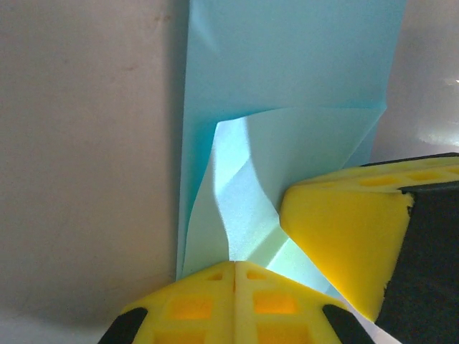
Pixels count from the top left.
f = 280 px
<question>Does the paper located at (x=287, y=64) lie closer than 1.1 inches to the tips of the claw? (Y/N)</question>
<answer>N</answer>
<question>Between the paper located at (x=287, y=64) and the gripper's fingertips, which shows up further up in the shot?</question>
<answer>the paper located at (x=287, y=64)</answer>
